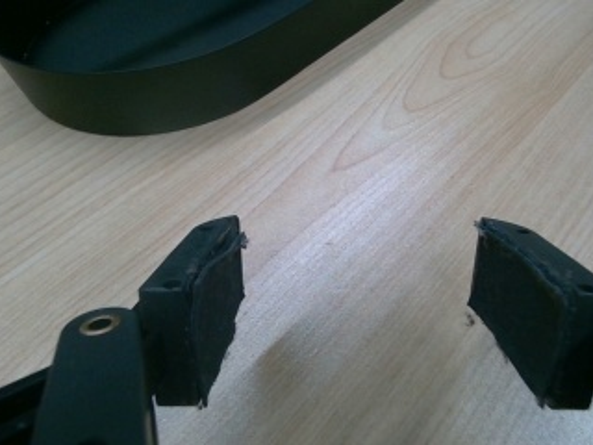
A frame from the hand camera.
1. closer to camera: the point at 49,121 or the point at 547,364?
The point at 547,364.
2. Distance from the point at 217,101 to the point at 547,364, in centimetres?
15.1 centimeters.
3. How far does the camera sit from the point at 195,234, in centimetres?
9.3 centimeters.
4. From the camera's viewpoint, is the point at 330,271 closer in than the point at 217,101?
Yes.
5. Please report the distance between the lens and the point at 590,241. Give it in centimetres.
12.9 centimeters.
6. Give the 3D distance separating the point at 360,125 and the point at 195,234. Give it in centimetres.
10.2 centimeters.
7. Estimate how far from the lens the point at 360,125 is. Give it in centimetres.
17.0 centimeters.
